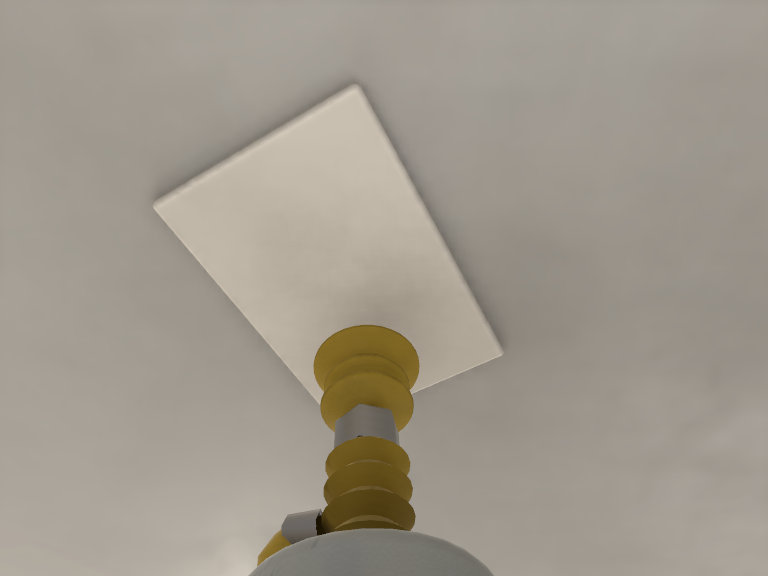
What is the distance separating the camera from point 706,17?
0.12 m

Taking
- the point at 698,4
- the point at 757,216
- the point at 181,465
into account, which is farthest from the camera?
the point at 181,465

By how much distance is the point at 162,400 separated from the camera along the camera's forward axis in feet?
0.55

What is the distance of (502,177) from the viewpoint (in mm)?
132

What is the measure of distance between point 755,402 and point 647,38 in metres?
0.13

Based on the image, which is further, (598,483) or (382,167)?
(598,483)

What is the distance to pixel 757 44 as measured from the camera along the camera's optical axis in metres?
0.12

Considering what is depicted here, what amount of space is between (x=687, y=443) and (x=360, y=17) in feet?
0.58

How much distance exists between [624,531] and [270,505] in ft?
0.47

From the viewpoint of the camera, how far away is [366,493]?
0.09 m

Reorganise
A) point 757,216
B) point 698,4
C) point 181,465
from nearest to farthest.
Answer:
1. point 698,4
2. point 757,216
3. point 181,465

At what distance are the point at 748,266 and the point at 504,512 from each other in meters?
0.12

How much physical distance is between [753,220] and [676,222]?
0.02m

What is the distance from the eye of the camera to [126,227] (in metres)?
0.14

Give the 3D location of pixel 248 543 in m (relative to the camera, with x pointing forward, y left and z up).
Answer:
(0.208, 0.054, -0.102)

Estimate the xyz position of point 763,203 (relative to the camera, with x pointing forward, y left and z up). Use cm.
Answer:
(13.9, -10.1, 2.2)

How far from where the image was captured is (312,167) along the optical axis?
0.414ft

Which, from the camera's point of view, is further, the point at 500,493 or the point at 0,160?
the point at 500,493

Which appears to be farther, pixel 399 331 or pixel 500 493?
pixel 500 493

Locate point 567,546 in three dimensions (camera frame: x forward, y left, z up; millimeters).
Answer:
(217, -76, -107)

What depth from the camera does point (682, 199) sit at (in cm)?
13.7

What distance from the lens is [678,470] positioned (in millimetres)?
194

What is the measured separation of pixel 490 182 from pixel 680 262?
0.202 feet
